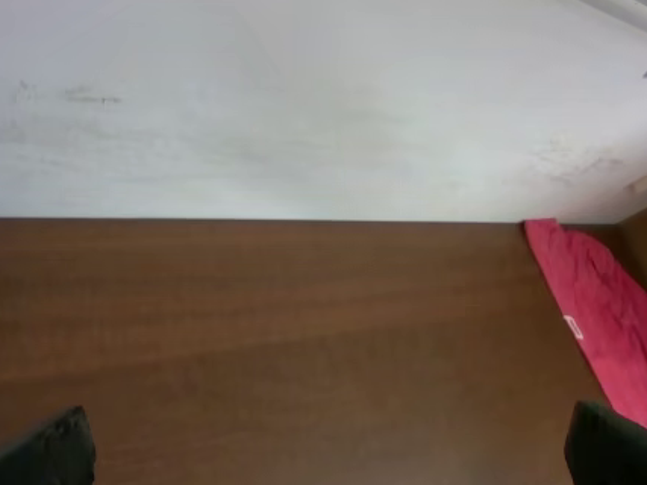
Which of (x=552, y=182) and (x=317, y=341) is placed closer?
(x=317, y=341)

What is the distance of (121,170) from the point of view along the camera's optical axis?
442 millimetres

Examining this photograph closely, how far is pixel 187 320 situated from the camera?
493 mm

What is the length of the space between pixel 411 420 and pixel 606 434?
1.698 ft

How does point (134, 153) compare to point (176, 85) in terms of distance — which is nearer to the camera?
point (176, 85)

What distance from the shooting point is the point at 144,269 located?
497mm

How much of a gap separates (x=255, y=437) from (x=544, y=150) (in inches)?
19.49

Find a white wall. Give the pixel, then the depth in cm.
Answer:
[300,105], 42.8 cm

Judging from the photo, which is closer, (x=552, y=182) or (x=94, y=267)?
(x=94, y=267)

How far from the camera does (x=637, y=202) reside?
3.137ft

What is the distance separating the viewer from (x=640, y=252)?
104.0cm

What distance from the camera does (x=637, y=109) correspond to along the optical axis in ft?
1.98

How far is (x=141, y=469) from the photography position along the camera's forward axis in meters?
0.41

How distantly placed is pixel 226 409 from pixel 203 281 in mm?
135

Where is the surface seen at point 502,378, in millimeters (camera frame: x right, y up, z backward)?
(248, -188, -671)

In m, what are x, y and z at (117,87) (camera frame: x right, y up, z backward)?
(-0.147, 0.111, -0.356)

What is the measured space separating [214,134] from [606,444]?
39.9cm

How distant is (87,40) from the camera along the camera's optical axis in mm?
316
